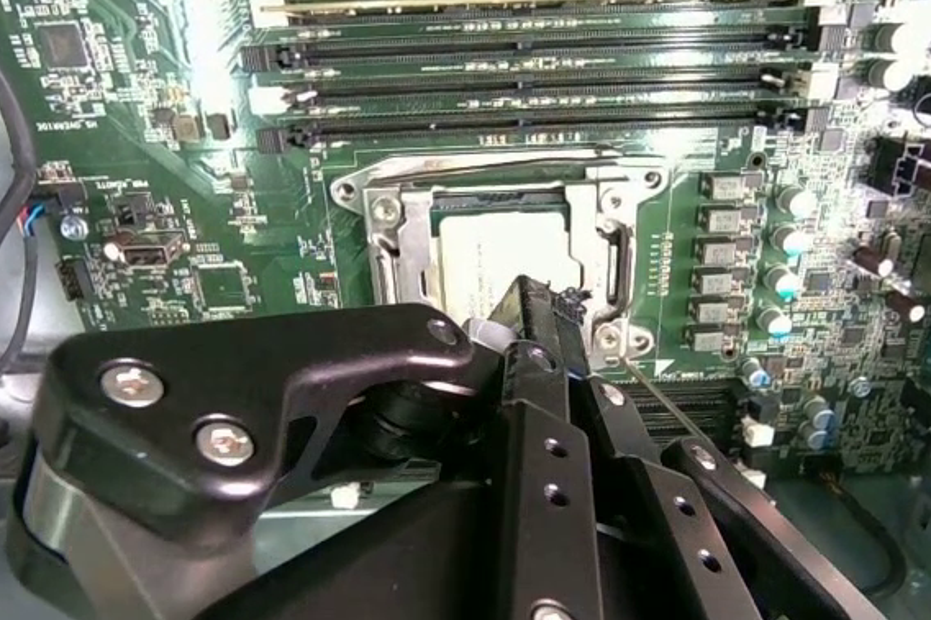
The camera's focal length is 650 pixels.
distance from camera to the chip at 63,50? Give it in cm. About 18 cm.
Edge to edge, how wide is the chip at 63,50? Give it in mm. About 12 mm.
